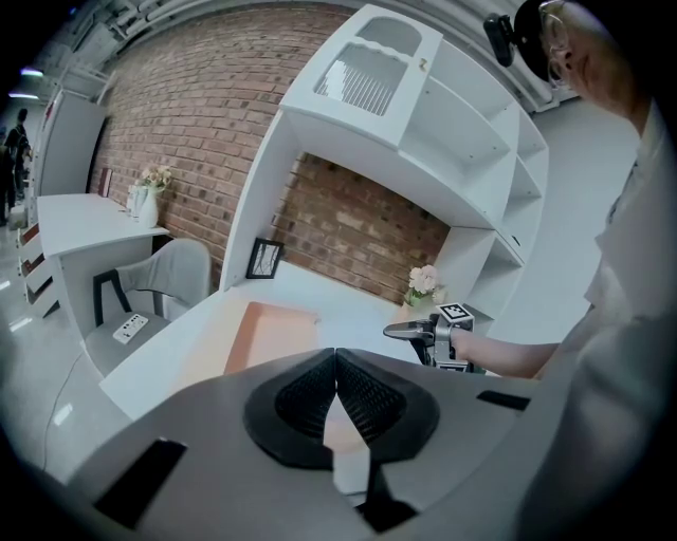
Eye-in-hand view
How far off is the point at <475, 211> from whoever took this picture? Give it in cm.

The distance from the camera to the point at <475, 211> is 37 cm.

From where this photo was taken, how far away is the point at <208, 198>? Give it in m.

The depth of the point at <208, 198> is 0.61 m.

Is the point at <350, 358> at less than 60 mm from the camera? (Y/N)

N

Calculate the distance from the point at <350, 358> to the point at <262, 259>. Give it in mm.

Measured in 3D, the distance from the point at <350, 358> to the point at <262, 259> is 547 mm.

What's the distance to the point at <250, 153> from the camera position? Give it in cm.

Measured from the camera, the point at <250, 153> is 57 cm away.

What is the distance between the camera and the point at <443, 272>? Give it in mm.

The range from the camera to the point at <443, 272> is 572 mm.

